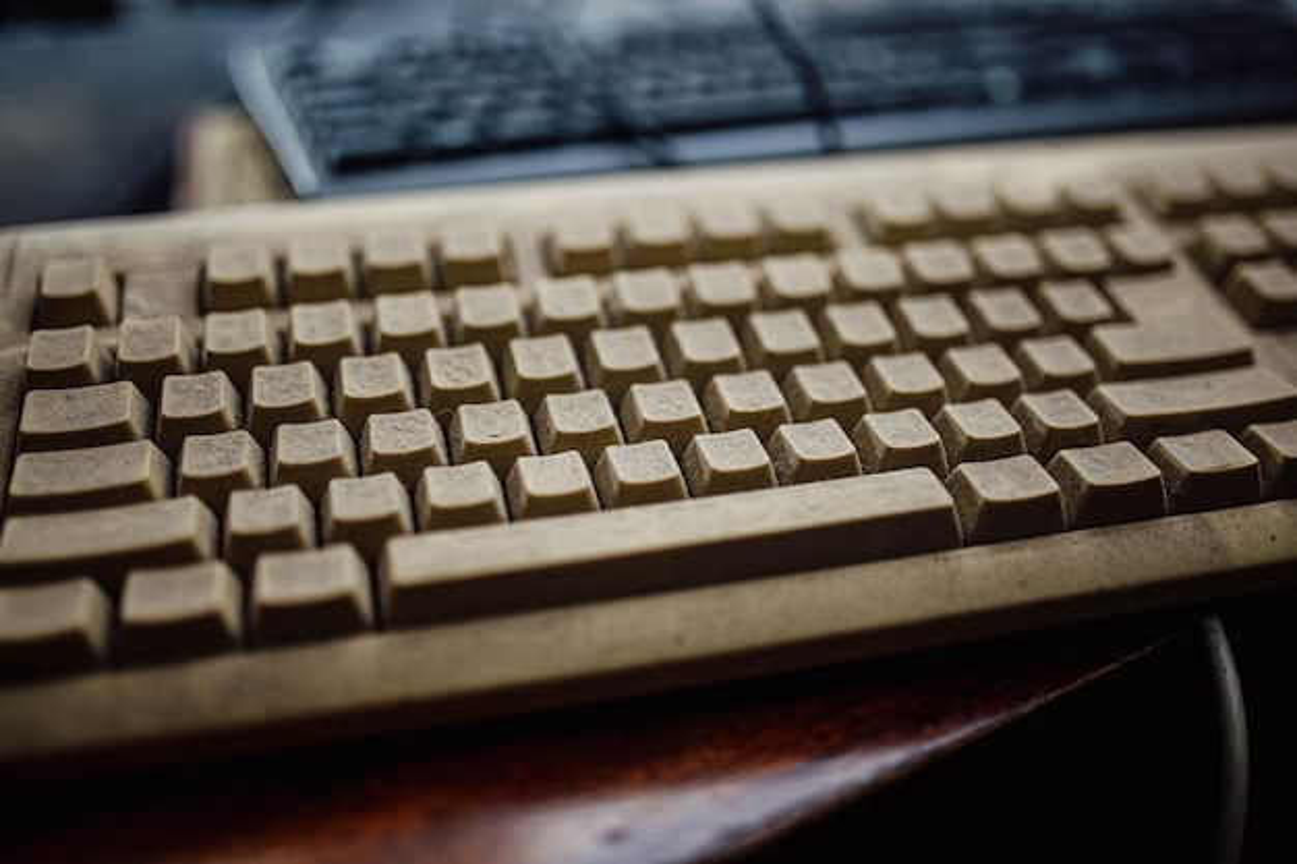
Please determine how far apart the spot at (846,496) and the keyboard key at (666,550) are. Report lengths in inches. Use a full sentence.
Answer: From the spot at (846,496) to the keyboard key at (666,550) it is 1.6 in.
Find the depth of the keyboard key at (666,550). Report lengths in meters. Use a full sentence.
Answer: Relative to the camera, the keyboard key at (666,550) sits at a depth of 0.346 m.
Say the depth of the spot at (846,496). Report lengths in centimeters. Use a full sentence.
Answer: The z-distance from the camera to the spot at (846,496) is 36.0 cm.
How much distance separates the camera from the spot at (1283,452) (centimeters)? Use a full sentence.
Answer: The spot at (1283,452) is at a depth of 38.1 cm.
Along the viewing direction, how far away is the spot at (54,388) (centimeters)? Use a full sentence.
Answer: From where the picture was taken, the spot at (54,388) is about 37.1 cm away.
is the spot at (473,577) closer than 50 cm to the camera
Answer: Yes
